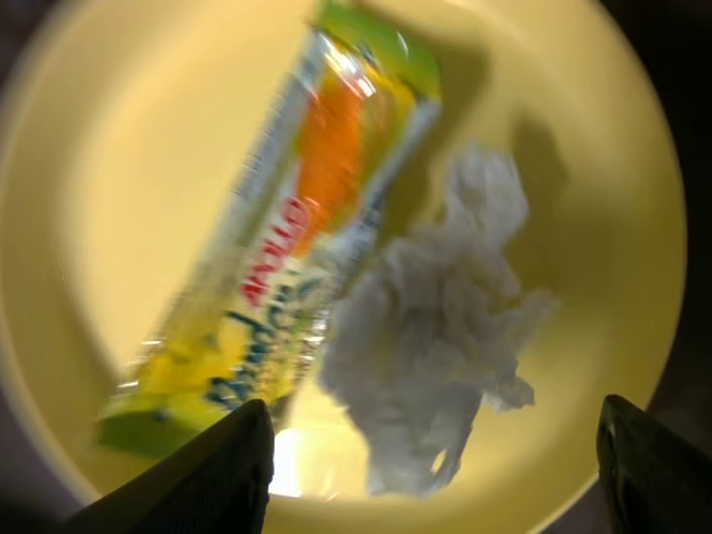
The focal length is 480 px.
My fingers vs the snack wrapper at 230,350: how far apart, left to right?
About 0.056 m left, I think.
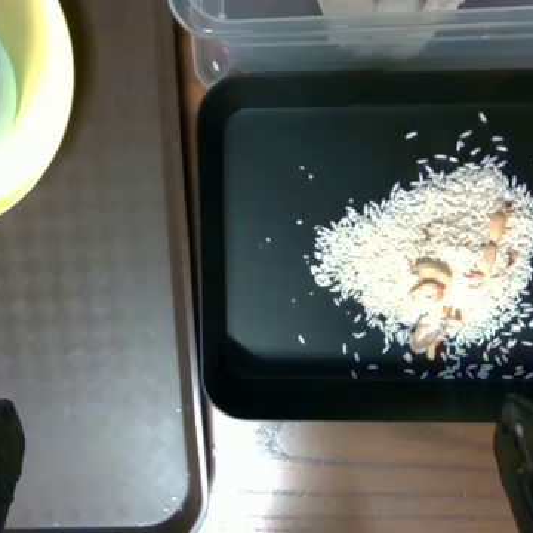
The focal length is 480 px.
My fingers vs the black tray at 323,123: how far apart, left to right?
About 0.043 m right, I think.
